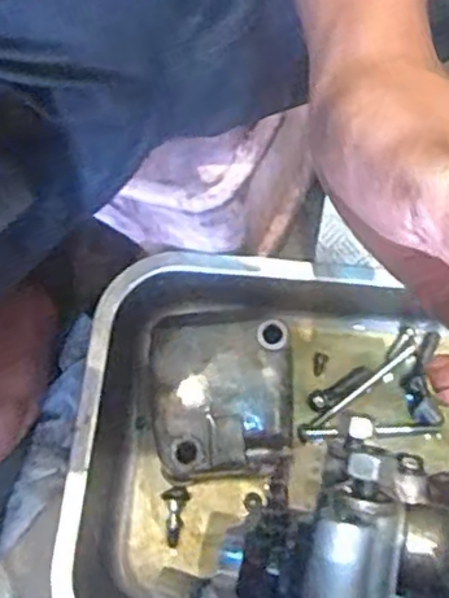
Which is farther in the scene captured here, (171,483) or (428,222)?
(171,483)

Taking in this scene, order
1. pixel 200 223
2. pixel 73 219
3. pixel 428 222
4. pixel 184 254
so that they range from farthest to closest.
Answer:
1. pixel 184 254
2. pixel 200 223
3. pixel 73 219
4. pixel 428 222

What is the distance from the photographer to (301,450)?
1.855ft

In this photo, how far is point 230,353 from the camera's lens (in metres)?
0.54

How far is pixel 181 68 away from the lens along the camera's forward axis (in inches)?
14.80

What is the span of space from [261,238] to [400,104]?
383mm

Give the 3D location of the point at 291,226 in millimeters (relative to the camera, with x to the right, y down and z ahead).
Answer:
(55, -59, 607)

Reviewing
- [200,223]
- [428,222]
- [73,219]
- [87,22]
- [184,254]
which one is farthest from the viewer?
[184,254]

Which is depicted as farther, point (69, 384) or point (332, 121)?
point (69, 384)

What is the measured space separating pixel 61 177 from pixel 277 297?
0.23 metres

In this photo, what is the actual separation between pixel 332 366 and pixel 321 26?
38.2 cm

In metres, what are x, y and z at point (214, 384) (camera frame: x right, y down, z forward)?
(-0.007, 0.059, 0.530)

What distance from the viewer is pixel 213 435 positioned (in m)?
0.52

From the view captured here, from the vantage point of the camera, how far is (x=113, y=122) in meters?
0.38

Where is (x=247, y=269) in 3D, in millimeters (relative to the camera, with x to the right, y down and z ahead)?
(16, -22, 539)

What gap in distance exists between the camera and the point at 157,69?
0.37 metres

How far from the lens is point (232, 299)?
576mm

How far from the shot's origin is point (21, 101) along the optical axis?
0.34 meters

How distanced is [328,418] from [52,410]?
20.8 cm

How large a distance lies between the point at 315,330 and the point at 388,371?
2.53 inches

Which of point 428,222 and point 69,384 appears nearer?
point 428,222

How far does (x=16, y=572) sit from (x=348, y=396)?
0.909 ft

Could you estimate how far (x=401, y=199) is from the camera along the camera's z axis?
0.19m
